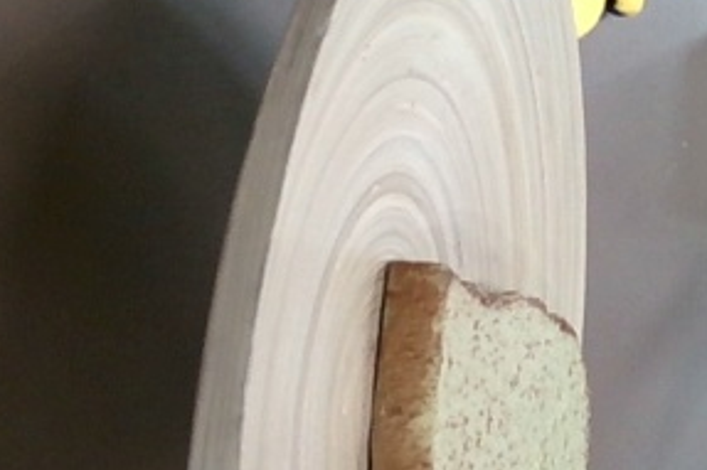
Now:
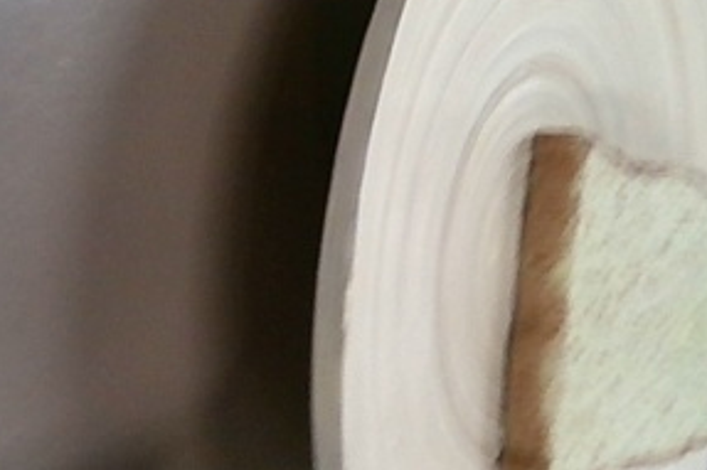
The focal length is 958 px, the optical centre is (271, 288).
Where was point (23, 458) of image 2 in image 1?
out of view
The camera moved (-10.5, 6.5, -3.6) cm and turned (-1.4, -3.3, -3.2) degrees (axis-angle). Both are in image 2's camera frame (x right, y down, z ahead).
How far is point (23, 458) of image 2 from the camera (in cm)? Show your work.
In image 1: out of view, so can't triangulate
Depth ≈ 18.2 cm
